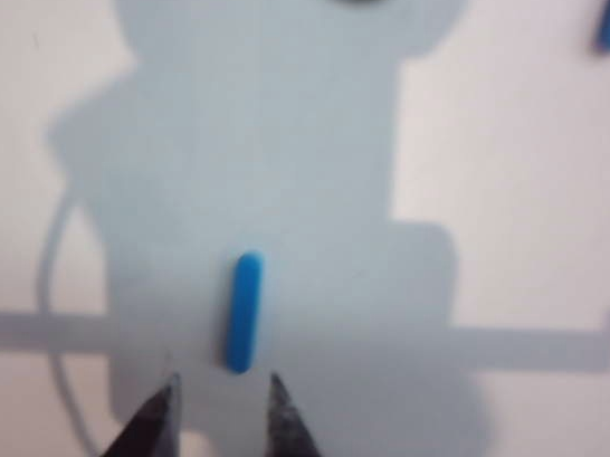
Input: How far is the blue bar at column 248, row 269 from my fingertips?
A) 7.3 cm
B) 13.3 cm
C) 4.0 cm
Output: C
